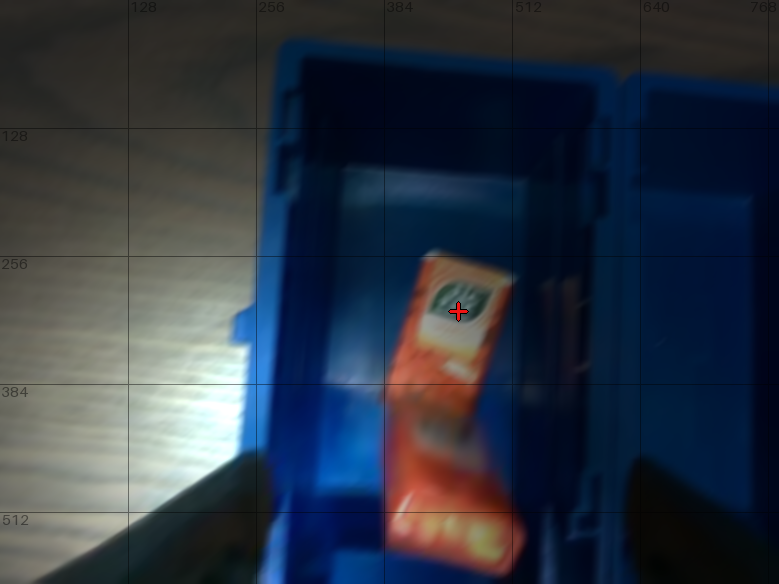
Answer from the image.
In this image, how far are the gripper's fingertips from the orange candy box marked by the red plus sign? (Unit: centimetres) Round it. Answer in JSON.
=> {"result_cm": 10}
